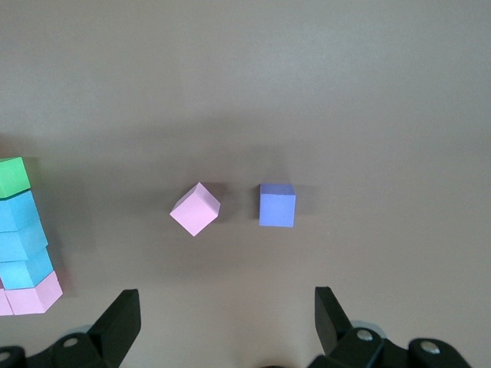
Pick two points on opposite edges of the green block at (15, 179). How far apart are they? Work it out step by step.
True size ≈ 6.5 cm
Edges: (15, 158), (15, 193)
Apparent size = 193 − 158 = 35 px
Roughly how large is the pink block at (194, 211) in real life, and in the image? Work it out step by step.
True size ≈ 7.6 cm
Edges: (181, 225), (211, 195)
Apparent size = √((211 − 181)² + (225 − 195)²) = 42 px
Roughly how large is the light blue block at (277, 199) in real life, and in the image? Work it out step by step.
True size ≈ 7.6 cm
Edges: (277, 225), (278, 184)
Apparent size = √((278 − 277)² + (225 − 184)²) = 41 px
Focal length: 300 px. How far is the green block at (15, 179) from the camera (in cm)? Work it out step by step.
Depth = focal length × true size ÷ apparent size = 300 × 6.5 ÷ 35 = 55.7 cm
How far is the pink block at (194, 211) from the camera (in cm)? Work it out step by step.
Depth = focal length × true size ÷ apparent size = 300 × 7.6 ÷ 42 = 54.3 cm
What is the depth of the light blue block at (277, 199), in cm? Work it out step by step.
Depth = focal length × true size ÷ apparent size = 300 × 7.6 ÷ 41 = 55.6 cm
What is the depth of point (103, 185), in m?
0.57
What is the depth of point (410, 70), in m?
0.49
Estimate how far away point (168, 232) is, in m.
0.59
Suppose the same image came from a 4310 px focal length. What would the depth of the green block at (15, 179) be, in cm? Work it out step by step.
Depth = focal length × true size ÷ apparent size = 4310 × 6.5 ÷ 35 = 800.4 cm
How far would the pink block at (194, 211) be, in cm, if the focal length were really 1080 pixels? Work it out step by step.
Depth = focal length × true size ÷ apparent size = 1080 × 7.6 ÷ 42 = 195.4 cm
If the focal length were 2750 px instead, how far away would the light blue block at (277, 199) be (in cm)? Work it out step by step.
Depth = focal length × true size ÷ apparent size = 2750 × 7.6 ÷ 41 = 509.8 cm
